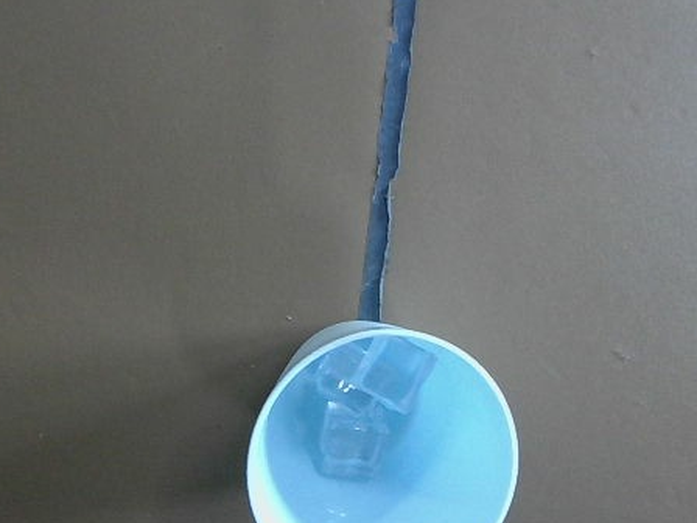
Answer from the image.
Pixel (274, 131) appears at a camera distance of 28 cm.
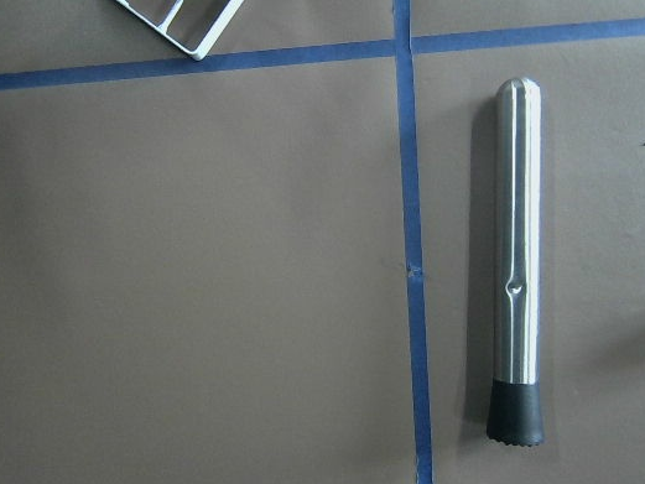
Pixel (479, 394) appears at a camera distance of 36 cm.
